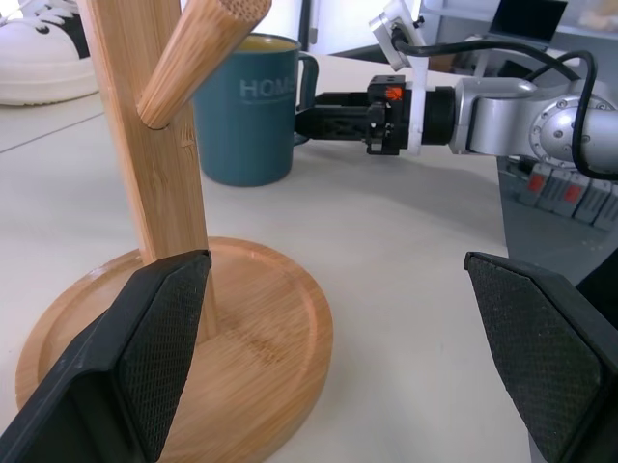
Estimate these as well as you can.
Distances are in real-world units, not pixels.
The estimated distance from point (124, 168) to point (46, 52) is 37.4cm.
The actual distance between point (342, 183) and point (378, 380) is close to 18.1cm.
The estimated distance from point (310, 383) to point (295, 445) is 2.4cm.
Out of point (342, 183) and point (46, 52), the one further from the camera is point (46, 52).
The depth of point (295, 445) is 14.9cm.
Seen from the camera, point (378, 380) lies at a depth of 17.4cm.
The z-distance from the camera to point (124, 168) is 11.4cm.
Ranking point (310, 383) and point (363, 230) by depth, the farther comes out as point (363, 230).
